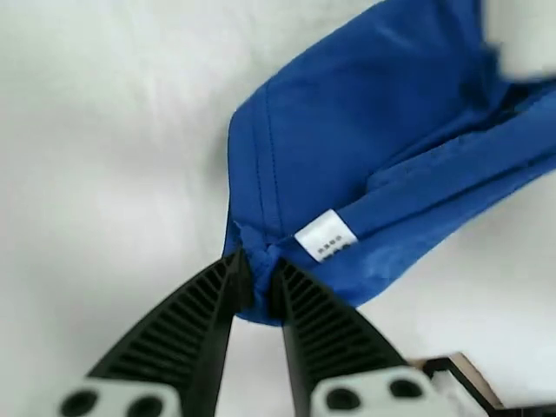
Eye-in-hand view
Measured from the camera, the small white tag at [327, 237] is 14.4 cm away.
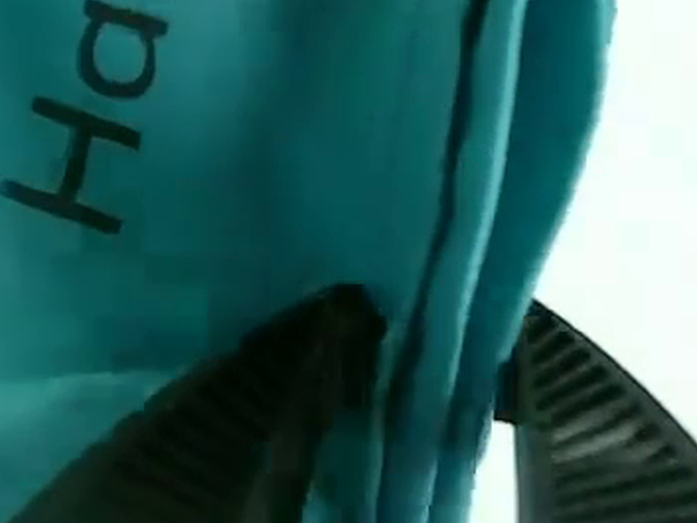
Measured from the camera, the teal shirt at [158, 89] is 14.9 cm away.
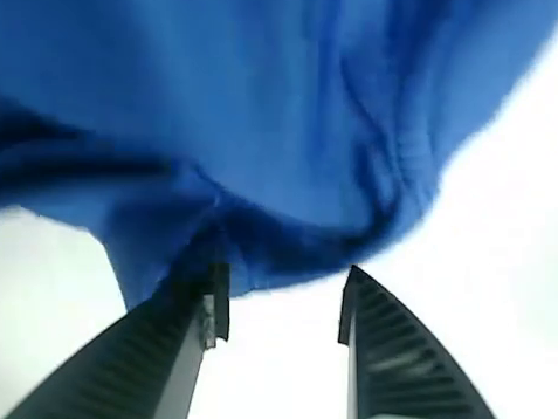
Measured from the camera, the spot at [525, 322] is 16.8 cm away.
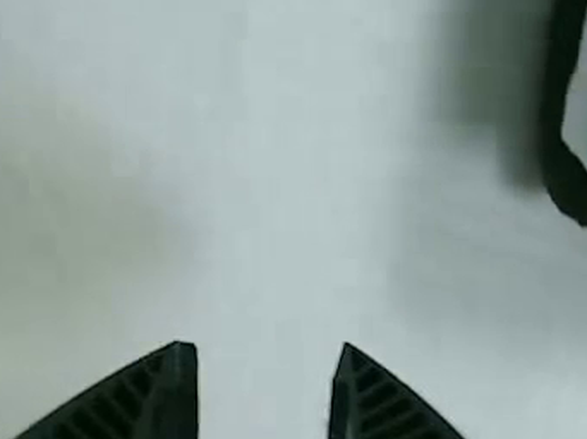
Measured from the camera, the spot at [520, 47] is 19.3 cm away.
